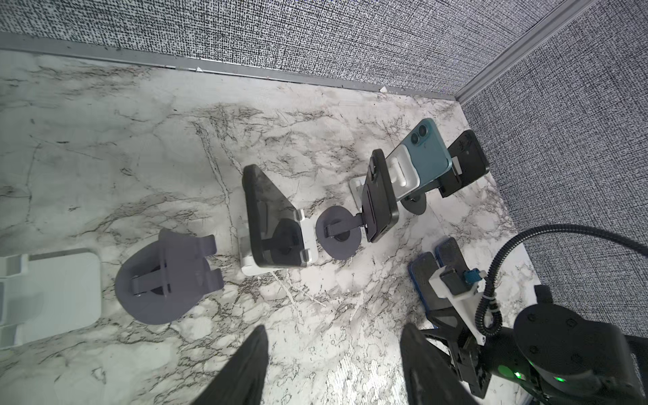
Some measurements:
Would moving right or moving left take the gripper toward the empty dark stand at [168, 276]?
left
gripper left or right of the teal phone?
left
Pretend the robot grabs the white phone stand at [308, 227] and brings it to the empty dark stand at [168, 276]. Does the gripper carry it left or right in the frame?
left
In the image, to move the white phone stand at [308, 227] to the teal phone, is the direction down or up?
up
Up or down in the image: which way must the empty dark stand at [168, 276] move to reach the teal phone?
up
